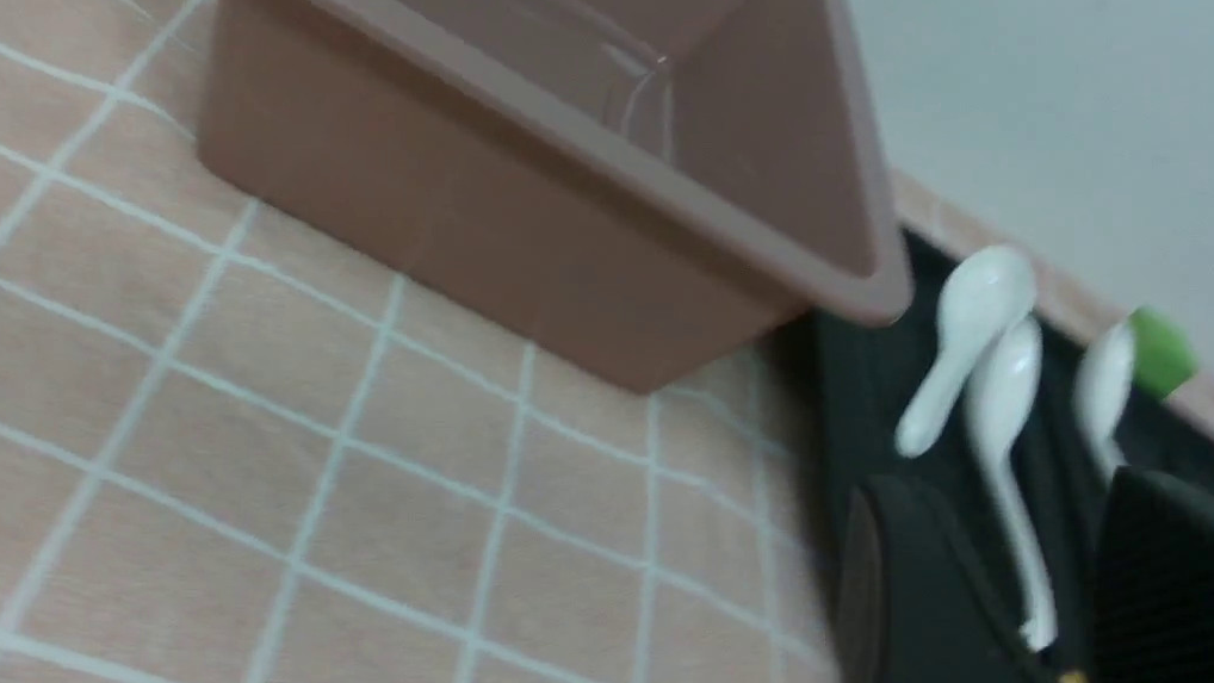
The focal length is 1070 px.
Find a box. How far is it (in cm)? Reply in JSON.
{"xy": [454, 203], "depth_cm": 29.5}
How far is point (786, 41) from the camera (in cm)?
45.3
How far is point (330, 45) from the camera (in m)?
0.261
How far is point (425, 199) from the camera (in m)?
0.296
